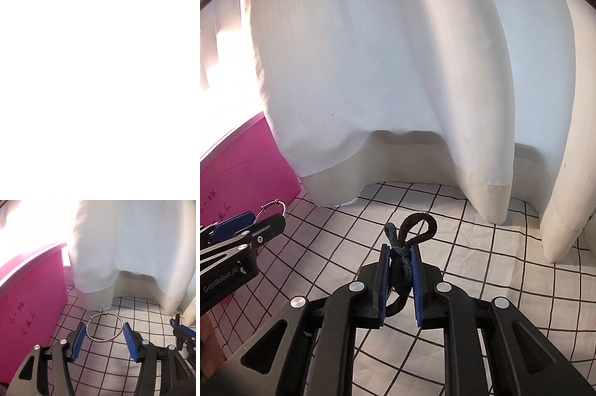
Question: how far apart the black grid at pixel 149,320 and the pink box at pixel 29,305
Answer: 12.3 in

Question: Find the real distance, not the image one, between the surface at 169,267 and the surface at 42,305.
Answer: 13.9 in

Question: For the surface at 169,267 and the pink box at pixel 29,305, whose distance to the camera is larger?
Answer: the surface at 169,267

Question: camera to the black grid at pixel 149,320 distance pls
Answer: 9.6 in

